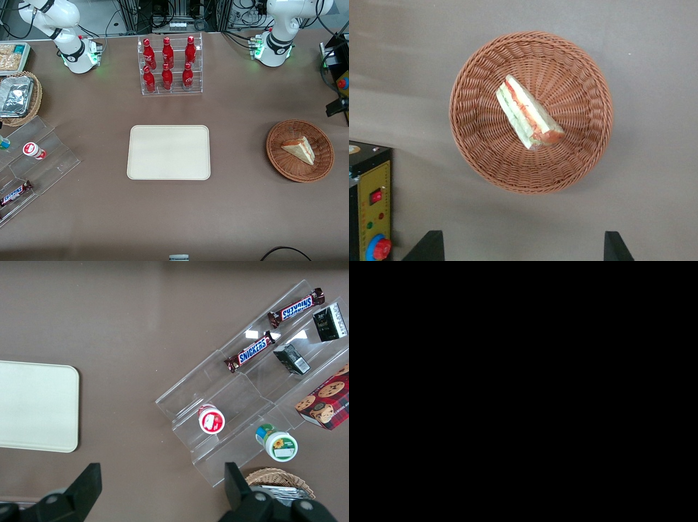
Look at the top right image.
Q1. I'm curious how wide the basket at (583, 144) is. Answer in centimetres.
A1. 28.9 centimetres

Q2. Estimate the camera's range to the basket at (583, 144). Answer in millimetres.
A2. 530 millimetres

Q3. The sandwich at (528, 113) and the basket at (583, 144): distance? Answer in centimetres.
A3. 14.4 centimetres

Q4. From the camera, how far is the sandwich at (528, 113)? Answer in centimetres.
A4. 43.8 centimetres

